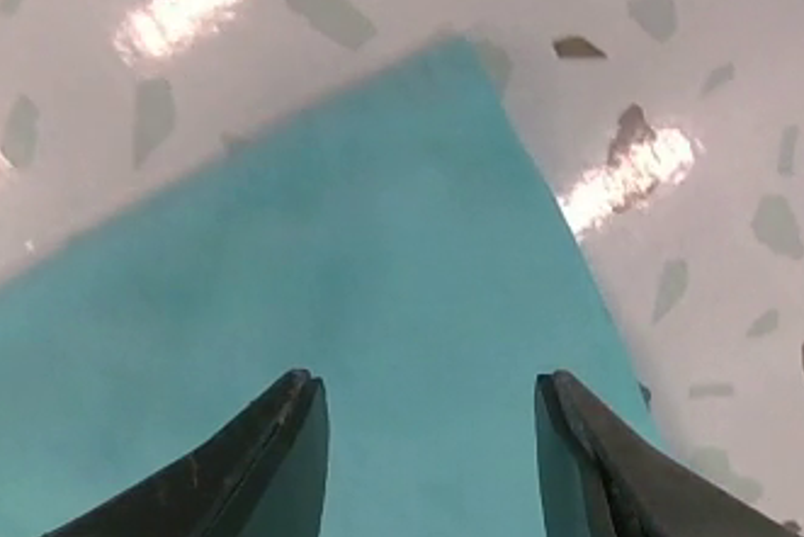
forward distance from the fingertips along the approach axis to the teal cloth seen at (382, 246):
5.4 cm
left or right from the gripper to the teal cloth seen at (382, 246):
left
